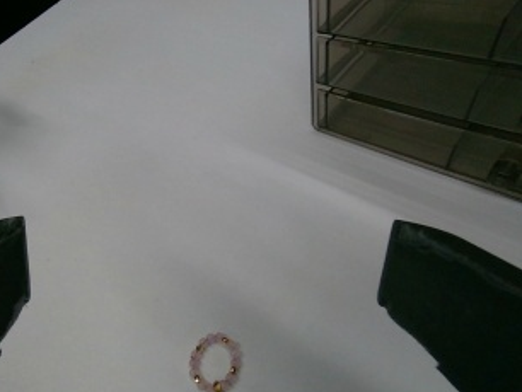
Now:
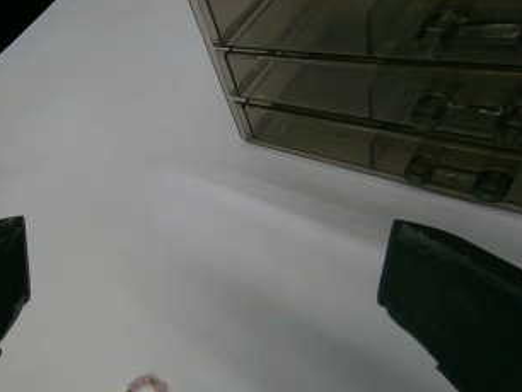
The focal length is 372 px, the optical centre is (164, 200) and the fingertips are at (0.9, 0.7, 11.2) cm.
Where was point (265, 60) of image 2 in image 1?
[357, 48]
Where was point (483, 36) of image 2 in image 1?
out of view
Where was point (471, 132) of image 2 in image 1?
out of view
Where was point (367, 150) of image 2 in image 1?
[448, 151]
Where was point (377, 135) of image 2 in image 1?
[463, 136]
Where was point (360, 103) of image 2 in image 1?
[456, 103]
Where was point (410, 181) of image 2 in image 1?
[491, 185]
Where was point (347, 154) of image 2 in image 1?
[424, 152]
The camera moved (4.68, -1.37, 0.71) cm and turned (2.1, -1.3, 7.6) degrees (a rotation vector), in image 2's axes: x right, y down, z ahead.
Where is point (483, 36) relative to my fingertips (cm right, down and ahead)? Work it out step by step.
Match in image 1: out of view, so can't triangulate
Depth: about 11.2 cm
Right of the camera = (x - centre x) * depth / focal length = (483 - 164) * 11.2 / 372 = 9.6 cm
Down from the camera = (y - centre y) * depth / focal length = (36 - 200) * 11.2 / 372 = -4.9 cm
From the fingertips = (right, down, depth) - fingertips = (9.6, -4.9, 11.2) - (0.9, 0.7, 11.2) = (8.7, -5.6, 0.0) cm
Between the fingers? no
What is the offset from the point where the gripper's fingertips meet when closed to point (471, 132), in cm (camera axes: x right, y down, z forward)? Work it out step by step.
Match in image 1: out of view, so can't triangulate
Depth: about 13.9 cm
Right of the camera = (x - centre x) * depth / focal length = (471 - 164) * 13.9 / 372 = 11.5 cm
Down from the camera = (y - centre y) * depth / focal length = (132 - 200) * 13.9 / 372 = -2.5 cm
From the fingertips = (right, down, depth) - fingertips = (11.5, -2.5, 13.9) - (0.9, 0.7, 11.2) = (10.6, -3.2, 2.7) cm
Between the fingers? no
